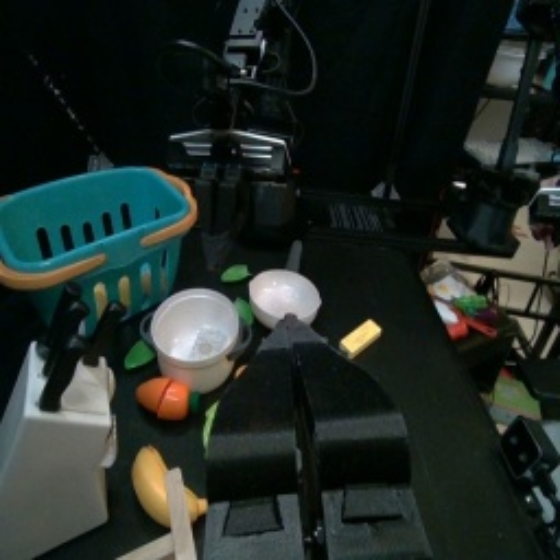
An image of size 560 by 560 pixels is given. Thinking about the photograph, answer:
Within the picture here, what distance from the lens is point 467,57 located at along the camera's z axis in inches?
31.60

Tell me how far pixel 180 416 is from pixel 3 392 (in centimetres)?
22.9

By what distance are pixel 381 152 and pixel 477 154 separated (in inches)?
14.77

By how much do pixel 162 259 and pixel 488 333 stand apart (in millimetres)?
824

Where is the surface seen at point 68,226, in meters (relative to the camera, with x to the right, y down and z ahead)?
(-0.319, -0.063, 0.512)

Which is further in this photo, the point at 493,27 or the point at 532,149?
the point at 532,149

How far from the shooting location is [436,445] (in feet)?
1.400

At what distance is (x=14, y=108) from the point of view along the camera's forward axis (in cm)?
58.1

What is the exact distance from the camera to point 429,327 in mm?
572

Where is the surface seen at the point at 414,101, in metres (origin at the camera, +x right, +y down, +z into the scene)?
(0.338, -0.344, 0.864)

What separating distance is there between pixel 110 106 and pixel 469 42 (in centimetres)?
85.3

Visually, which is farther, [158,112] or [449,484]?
[158,112]

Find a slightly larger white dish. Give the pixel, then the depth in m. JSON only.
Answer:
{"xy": [195, 333], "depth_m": 0.481}

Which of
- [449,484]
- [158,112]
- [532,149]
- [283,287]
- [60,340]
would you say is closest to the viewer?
[60,340]

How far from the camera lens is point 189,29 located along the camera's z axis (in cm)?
75.6

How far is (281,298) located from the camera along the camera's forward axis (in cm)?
57.5

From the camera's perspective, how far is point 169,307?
1.510 ft

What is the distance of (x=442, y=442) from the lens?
1.407 feet
